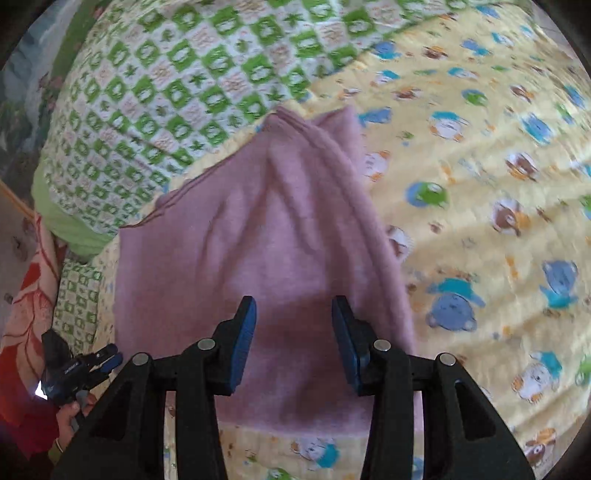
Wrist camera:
How much depth separates the spot at [227, 353] from the spot at [308, 376], in centimeters?
Answer: 3.9 centimetres.
How far is it from the spot at [340, 216] over to the spot at [308, 376], in centimeters?
Answer: 9.4 centimetres.
The spot at [340, 216] and the spot at [211, 195]: which is further from the camera?
Answer: The spot at [211, 195].
Between the spot at [403, 170] and the spot at [371, 132], which is nearer the lens?
Answer: The spot at [403, 170].
Could you estimate how far the spot at [374, 190] is from the camera, in centimeters?
Answer: 15.3 centimetres.
